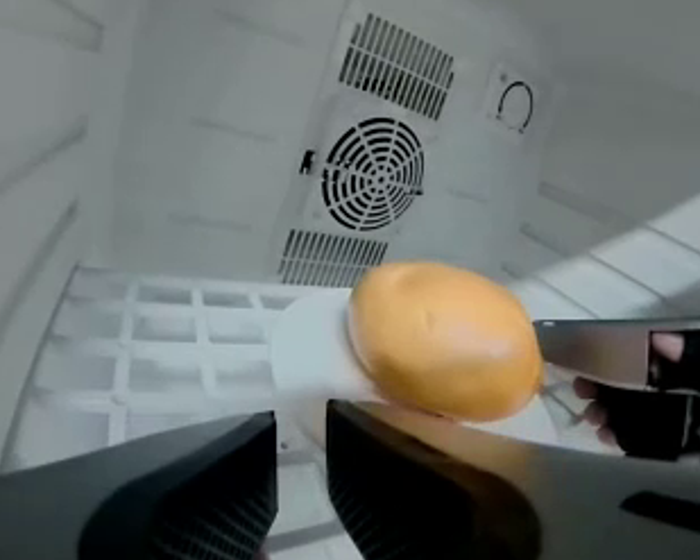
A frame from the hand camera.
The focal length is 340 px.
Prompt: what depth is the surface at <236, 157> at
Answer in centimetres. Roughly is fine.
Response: Looking through the camera, the surface at <236, 157> is about 19 cm away.

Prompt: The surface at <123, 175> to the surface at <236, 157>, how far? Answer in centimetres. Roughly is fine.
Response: distance from the surface at <123, 175> to the surface at <236, 157> is roughly 7 cm

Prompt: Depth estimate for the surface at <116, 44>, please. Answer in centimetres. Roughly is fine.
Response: The surface at <116, 44> appears at a camera distance of 12 cm.

